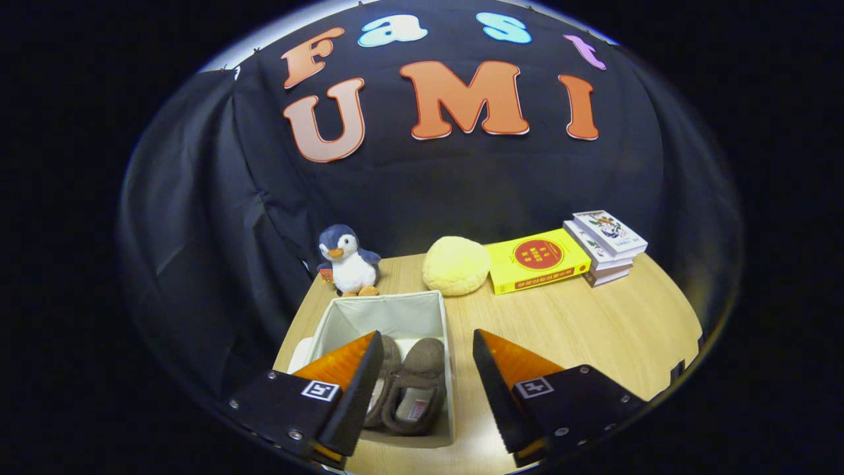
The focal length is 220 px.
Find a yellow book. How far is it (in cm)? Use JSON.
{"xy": [543, 258], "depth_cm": 49.7}
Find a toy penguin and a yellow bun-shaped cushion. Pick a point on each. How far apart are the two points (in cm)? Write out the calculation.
Toy penguin: pixel (353, 262), depth ≈ 52.8 cm
Yellow bun-shaped cushion: pixel (455, 264), depth ≈ 46.0 cm
Offset across the image ≈ 25.1 cm
Depth offset = 52.8 - 46.0 = 6.8 cm
Straight-line distance = sqrt(offset across the image^2 + depth offset^2) = sqrt(25.1^2 + 6.8^2) = 26.0 cm
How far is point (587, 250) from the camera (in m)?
0.487
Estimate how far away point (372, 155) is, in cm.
61.4
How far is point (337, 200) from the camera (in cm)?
72.6
